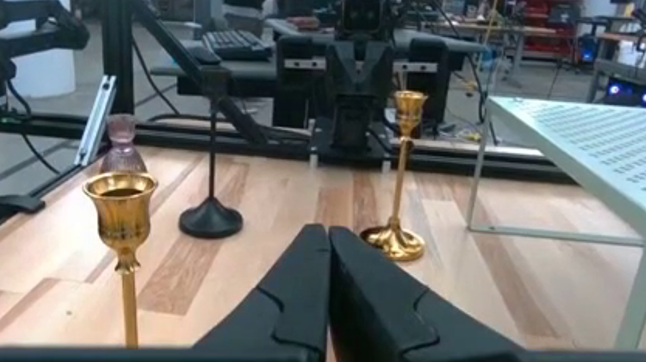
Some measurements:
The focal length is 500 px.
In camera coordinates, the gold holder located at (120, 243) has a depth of 0.225 m.
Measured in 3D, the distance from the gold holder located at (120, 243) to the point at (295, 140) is 0.574 m.
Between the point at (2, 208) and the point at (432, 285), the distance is 0.453 m.
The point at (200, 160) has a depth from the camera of 0.732 m.
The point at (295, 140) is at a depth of 0.789 m.
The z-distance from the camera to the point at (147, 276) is 0.436 m.
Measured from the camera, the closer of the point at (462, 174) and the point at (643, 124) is the point at (643, 124).
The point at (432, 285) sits 0.472 m from the camera.
